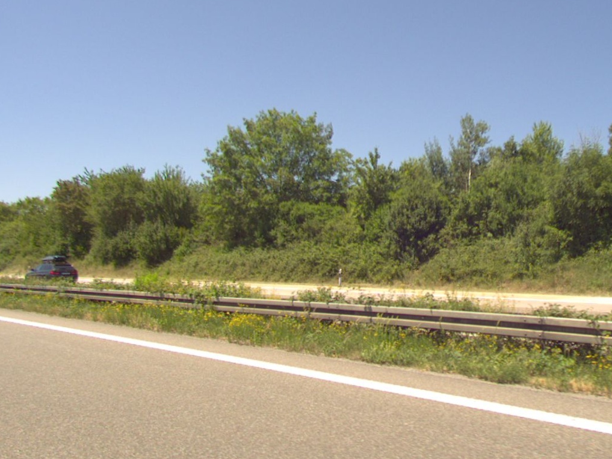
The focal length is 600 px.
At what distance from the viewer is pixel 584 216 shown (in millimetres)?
29926

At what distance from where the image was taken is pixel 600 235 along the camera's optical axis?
97.8 ft

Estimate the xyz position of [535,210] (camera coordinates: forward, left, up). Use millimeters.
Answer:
(34077, -13560, 1121)

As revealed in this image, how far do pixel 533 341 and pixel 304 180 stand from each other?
50.1m

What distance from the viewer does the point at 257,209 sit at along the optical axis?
5769 centimetres

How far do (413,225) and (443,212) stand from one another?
7.05 ft

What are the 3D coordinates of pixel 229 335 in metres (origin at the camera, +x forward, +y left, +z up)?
(11.96, 1.46, -2.02)

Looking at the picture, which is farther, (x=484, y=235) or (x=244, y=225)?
(x=244, y=225)

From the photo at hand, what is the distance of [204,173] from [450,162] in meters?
24.0

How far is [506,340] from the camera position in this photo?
334 inches

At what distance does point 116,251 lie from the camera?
218 feet

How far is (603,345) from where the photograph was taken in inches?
279

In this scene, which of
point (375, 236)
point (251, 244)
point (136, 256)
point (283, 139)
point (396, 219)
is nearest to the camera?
point (396, 219)

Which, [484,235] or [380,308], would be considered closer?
[380,308]

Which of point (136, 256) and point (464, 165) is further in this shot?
point (136, 256)

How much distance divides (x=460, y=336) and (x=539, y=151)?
52521 mm

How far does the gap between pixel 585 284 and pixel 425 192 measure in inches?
526

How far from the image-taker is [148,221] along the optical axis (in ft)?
218

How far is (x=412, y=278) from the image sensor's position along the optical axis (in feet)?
121

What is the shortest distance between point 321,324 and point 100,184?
63152 mm

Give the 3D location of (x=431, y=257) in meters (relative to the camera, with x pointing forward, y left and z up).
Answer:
(37.50, -7.97, -1.71)

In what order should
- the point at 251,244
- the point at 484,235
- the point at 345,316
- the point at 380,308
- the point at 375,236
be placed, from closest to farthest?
1. the point at 380,308
2. the point at 345,316
3. the point at 484,235
4. the point at 375,236
5. the point at 251,244

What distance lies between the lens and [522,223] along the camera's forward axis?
33234 millimetres
